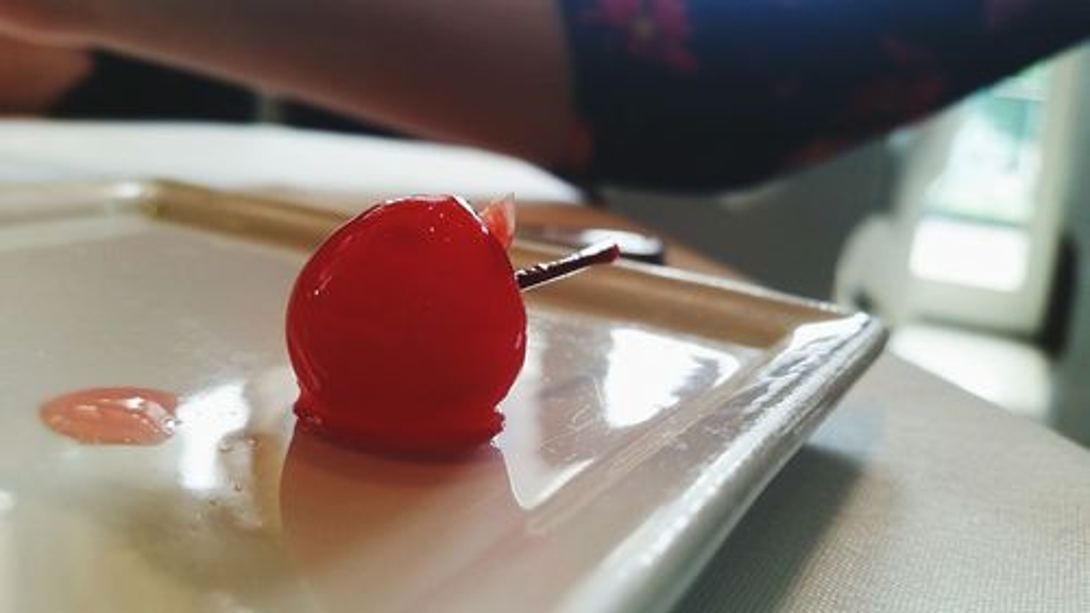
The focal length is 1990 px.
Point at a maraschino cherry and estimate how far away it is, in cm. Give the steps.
Position in the image: (410, 328)
Edges: (345, 441), (506, 201)
Size in pixels = sqrt((506 - 345)^2 + (441 - 201)^2) = 289 px
Physical size ≈ 3.6 cm
Depth = focal length * physical size / size in pixels = 1990 * 3.6 / 289 = 24.8 cm
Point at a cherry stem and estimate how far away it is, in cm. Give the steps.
Position in the image: (567, 265)
Edges: (517, 282), (620, 249)
Size in pixels = sqrt((620 - 517)^2 + (282 - 249)^2) = 108 px
Physical size ≈ 1.5 cm
Depth = focal length * physical size / size in pixels = 1990 * 1.5 / 108 = 27.6 cm
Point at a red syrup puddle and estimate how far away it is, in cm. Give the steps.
Position in the image: (112, 415)
Edges: (40, 413), (175, 417)
Size in pixels = sqrt((175 - 40)^2 + (417 - 413)^2) = 135 px
Physical size ≈ 1.6 cm
Depth = focal length * physical size / size in pixels = 1990 * 1.6 / 135 = 23.6 cm
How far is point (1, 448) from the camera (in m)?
0.23
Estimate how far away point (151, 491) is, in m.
0.22
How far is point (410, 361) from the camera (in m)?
0.25
